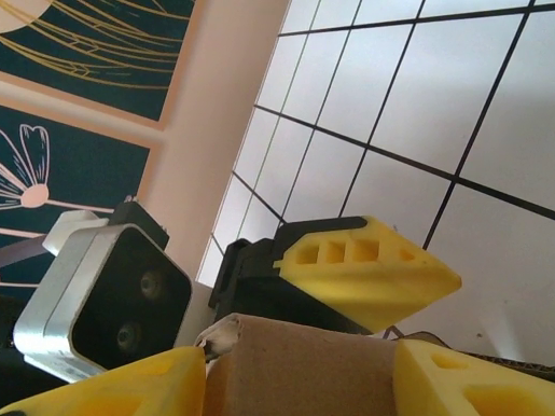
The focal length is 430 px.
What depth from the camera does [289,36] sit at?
0.55m

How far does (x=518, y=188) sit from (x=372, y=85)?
173mm

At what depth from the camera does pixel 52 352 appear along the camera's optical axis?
4.45 inches

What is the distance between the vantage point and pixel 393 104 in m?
0.32

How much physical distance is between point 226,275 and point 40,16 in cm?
54.3

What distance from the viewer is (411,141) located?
29.1cm

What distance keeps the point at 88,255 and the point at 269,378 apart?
0.07m

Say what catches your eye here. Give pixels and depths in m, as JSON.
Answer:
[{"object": "cardboard", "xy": [303, 399], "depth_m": 0.082}]

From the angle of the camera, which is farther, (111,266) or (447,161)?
(447,161)

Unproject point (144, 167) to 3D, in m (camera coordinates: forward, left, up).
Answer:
(0.661, 0.203, 0.062)

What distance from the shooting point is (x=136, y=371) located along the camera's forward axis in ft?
0.26

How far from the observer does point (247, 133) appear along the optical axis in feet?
1.99

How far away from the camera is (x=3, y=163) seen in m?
0.60

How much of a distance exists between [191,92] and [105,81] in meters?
0.12

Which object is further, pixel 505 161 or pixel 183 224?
pixel 183 224

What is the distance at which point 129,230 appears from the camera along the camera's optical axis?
13.1cm

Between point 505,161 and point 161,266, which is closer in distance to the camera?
point 161,266

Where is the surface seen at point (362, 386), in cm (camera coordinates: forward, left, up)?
(8.7, -1.8, -3.7)
